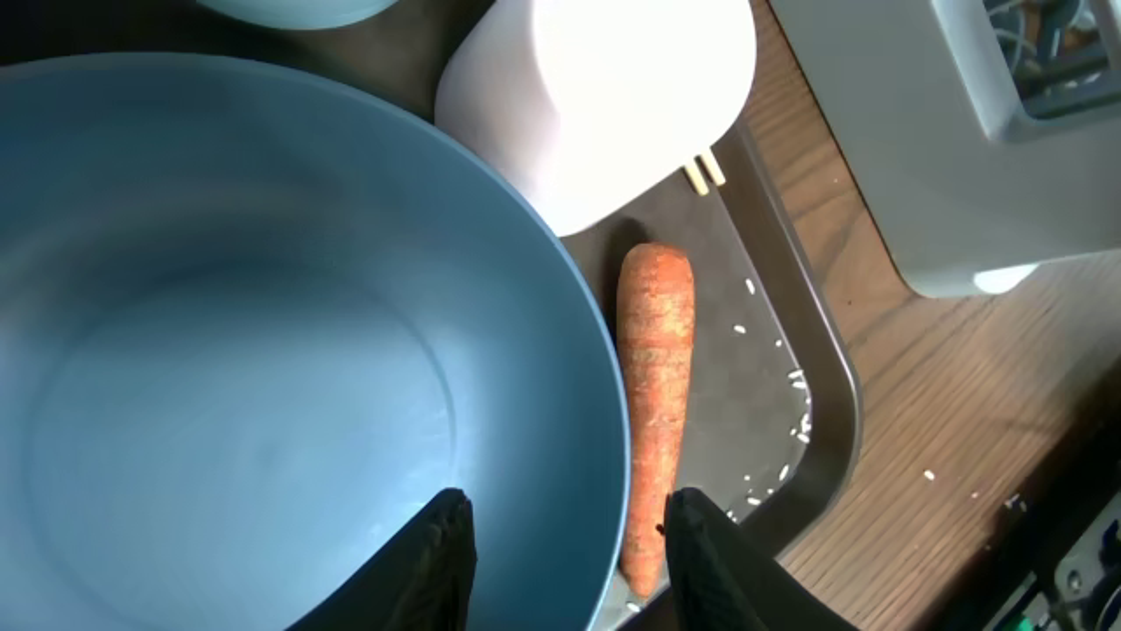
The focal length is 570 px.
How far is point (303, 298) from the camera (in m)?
0.17
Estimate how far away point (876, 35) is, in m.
0.21
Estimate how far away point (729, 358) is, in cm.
23.0
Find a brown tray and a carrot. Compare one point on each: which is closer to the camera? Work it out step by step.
Brown tray: at (838, 379), depth ≈ 23.6 cm
Carrot: at (654, 395), depth ≈ 19.3 cm
Comparison: 19.3 < 23.6
Answer: carrot
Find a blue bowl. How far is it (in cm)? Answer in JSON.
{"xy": [263, 351], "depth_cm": 17.1}
